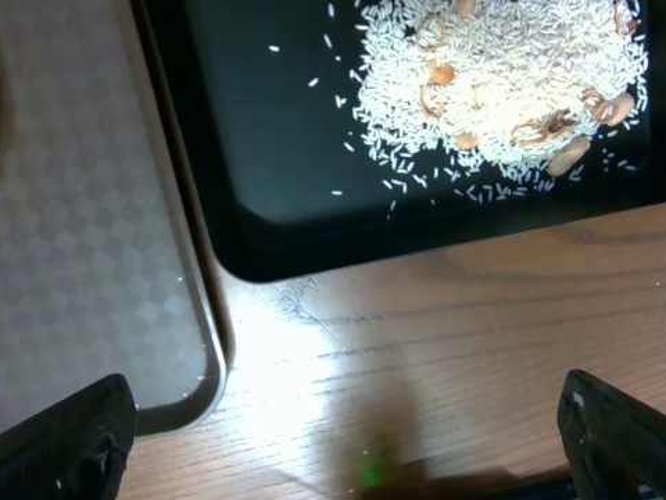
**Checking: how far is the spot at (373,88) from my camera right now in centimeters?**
25.2cm.

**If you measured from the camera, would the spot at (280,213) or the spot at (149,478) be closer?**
The spot at (280,213).

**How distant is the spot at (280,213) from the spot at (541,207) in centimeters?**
15.5cm.

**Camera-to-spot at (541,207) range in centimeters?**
26.6cm.

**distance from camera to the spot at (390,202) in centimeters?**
27.0cm.

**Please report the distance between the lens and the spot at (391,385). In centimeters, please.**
30.5cm.

